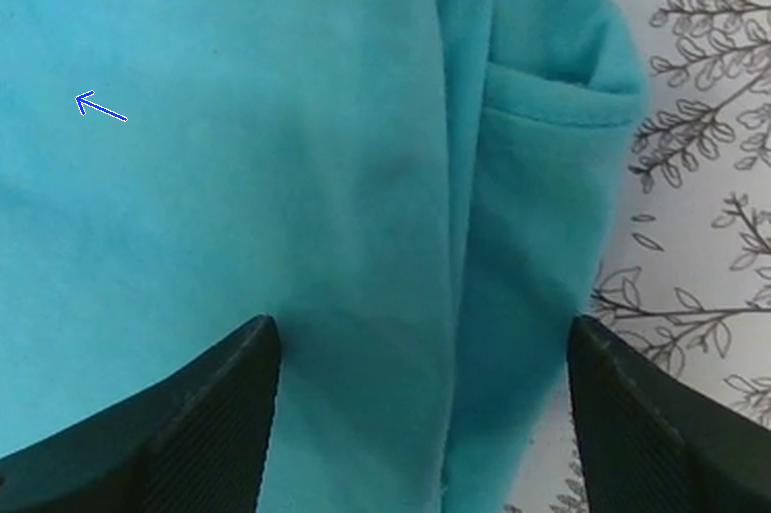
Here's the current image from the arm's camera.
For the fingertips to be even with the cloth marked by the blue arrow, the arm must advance 2.7cm.
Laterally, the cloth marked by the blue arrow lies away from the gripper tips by 6.0cm left.
